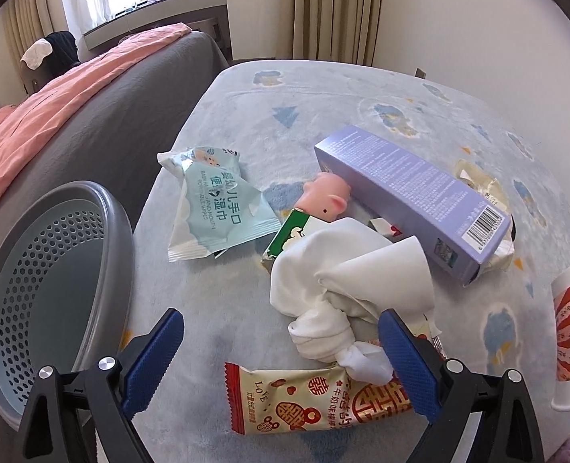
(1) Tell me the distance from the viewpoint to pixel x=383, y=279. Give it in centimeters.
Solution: 10.8cm.
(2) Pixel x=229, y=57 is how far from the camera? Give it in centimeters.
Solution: 163.3cm.
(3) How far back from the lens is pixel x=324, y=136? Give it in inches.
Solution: 9.7in.
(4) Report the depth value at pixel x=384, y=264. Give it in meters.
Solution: 0.108m.
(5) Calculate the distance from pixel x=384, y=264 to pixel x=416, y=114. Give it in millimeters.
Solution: 307mm.
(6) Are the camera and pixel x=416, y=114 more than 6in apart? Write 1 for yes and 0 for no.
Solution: 1
